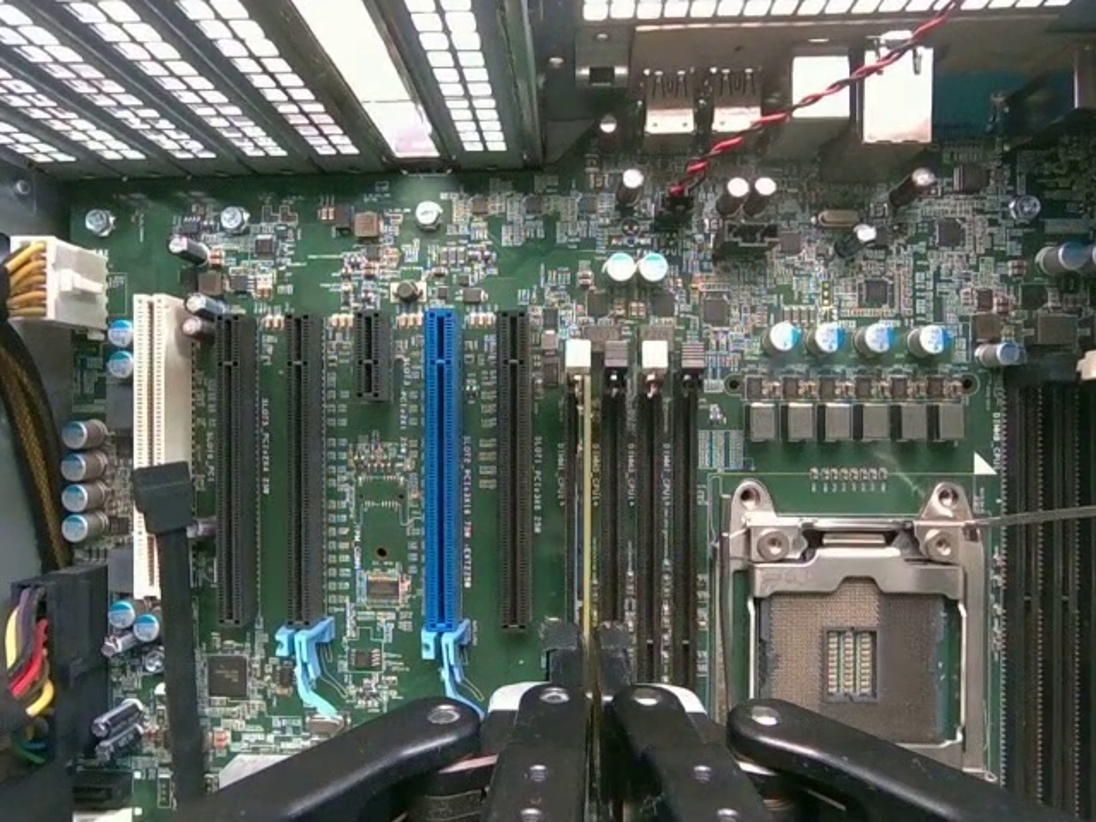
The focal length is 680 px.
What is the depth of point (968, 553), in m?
0.189
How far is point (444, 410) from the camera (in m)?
0.192
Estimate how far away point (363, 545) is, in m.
0.200
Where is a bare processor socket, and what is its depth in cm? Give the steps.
Location: (850, 637)
Edges: (719, 624), (986, 627)
Span in the image = √((986 − 719)² + (627 − 624)²) = 267 px
Physical span ≈ 7.6 cm
Distance = focal length × physical span ÷ span in the image = 680 × 7.6 ÷ 267 = 19.4 cm
